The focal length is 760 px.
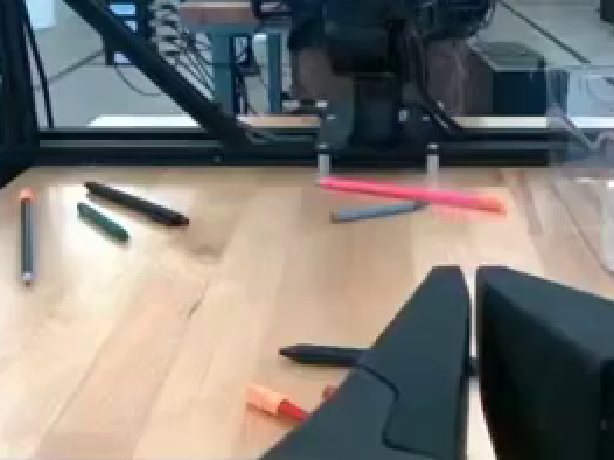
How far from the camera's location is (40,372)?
1.485 feet

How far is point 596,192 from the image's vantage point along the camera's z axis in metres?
0.66

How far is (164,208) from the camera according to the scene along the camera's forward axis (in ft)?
2.15

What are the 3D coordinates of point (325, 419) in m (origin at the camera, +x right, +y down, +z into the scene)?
(0.002, 0.016, 0.066)

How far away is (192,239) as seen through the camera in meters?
0.61

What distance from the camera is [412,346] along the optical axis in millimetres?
80

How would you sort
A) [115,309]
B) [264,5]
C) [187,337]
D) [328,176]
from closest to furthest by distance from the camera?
[187,337] < [115,309] < [264,5] < [328,176]

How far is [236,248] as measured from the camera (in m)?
0.59

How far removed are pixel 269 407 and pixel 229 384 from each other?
36 mm

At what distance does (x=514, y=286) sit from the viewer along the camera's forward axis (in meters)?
0.10

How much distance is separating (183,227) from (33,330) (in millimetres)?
169

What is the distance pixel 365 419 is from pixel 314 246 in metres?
0.53

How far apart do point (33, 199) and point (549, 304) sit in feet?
2.22

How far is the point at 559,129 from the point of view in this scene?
30.38 inches

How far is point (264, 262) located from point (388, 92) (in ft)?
0.82

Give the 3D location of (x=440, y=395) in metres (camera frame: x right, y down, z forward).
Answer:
(0.012, 0.015, 0.068)

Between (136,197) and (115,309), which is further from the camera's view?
(136,197)

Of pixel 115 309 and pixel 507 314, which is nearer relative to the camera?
pixel 507 314

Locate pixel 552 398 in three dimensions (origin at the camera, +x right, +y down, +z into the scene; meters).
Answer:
(0.026, 0.018, 0.078)

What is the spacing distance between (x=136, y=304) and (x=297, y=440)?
0.47 m

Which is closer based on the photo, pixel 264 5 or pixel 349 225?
pixel 264 5

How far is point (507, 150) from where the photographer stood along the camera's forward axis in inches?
29.42

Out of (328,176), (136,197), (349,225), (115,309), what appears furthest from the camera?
(328,176)
